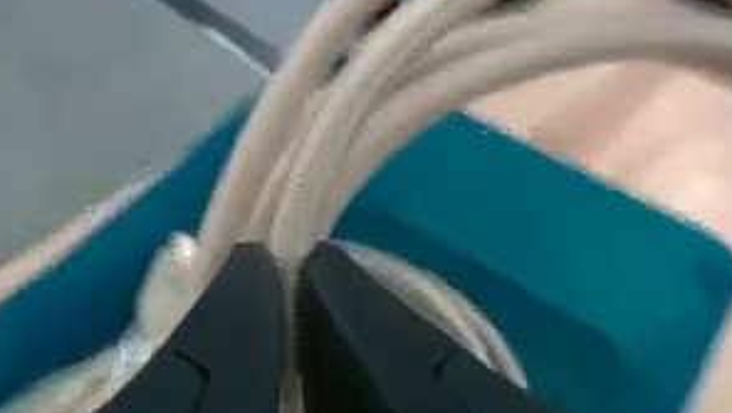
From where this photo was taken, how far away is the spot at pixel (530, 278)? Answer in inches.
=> Looks like 14.2 inches.
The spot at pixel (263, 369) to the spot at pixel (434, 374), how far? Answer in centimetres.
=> My estimate is 1.5 centimetres.
